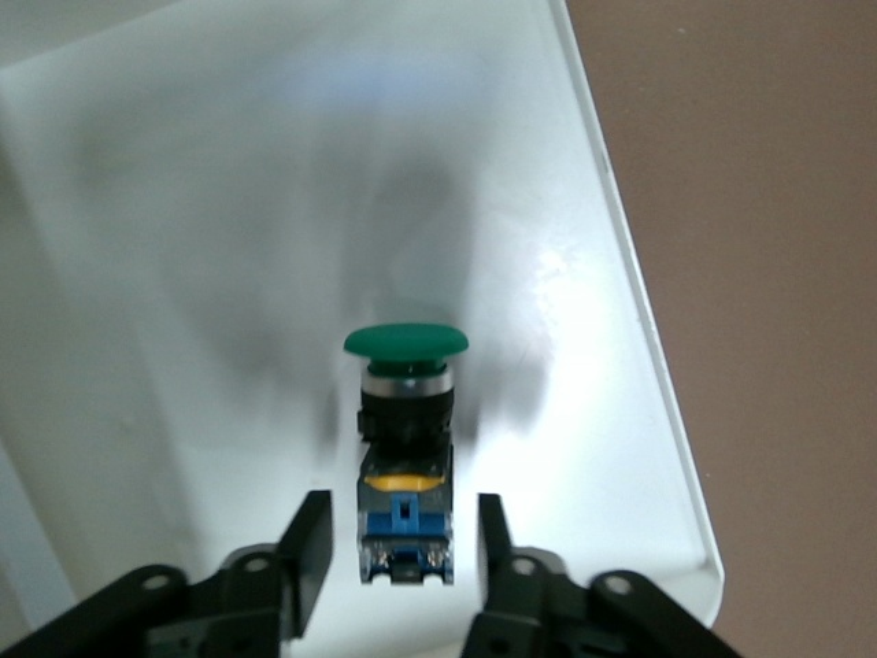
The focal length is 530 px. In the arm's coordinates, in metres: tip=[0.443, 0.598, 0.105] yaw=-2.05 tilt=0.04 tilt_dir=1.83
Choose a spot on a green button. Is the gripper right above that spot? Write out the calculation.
Green button: pixel (406, 427)
Going straight down, the gripper lands at: (410, 501)
Gap right in the image ≈ -0.001 m
Gap up in the image ≈ 0.024 m
Image right, in the arm's axes = (cos(yaw), sin(yaw)) = (cos(-2.05), sin(-2.05)) = (-0.461, -0.887)
Image up, in the arm's axes = (-sin(yaw), cos(yaw)) = (0.887, -0.461)
Move = gap right × image right + gap up × image up = -0.001 × (-0.461, -0.887) + 0.024 × (0.887, -0.461) = (0.022, -0.010) m
Goal = tip + move = (0.443, 0.598) + (0.022, -0.010) = (0.465, 0.588) m
Distance to move = √(0.022² + (-0.010)²) = 0.024 m
Lined up (within 0.02 m)? 0.024 ≥ 0.02, so no
